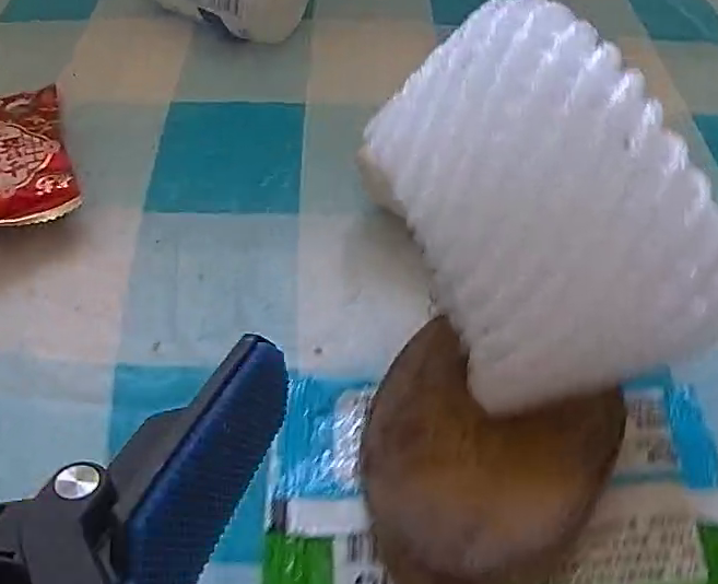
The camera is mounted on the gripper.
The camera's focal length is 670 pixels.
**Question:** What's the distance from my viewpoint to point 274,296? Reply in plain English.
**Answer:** The depth of point 274,296 is 0.207 metres.

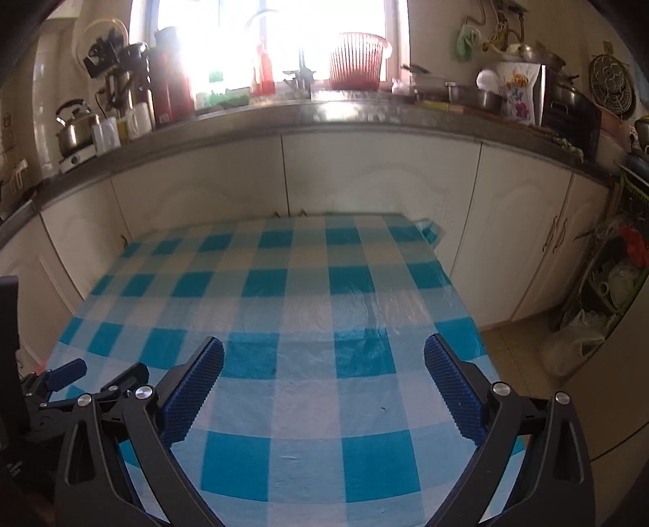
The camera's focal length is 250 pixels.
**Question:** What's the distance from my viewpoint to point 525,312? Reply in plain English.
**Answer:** The depth of point 525,312 is 0.776 metres.

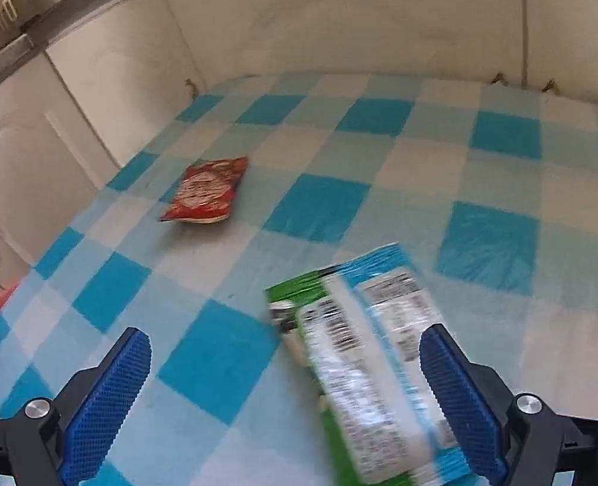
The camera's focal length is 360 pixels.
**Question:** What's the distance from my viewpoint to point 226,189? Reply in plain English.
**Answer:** The depth of point 226,189 is 0.252 metres.

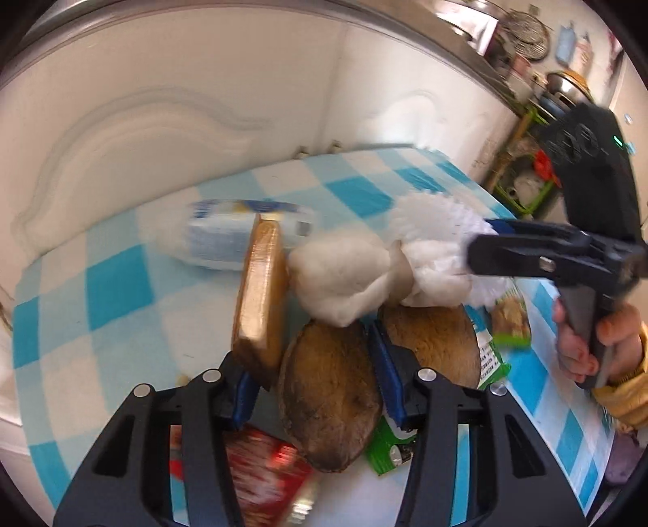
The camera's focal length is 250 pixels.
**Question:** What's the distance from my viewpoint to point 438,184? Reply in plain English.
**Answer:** The depth of point 438,184 is 0.291 metres.

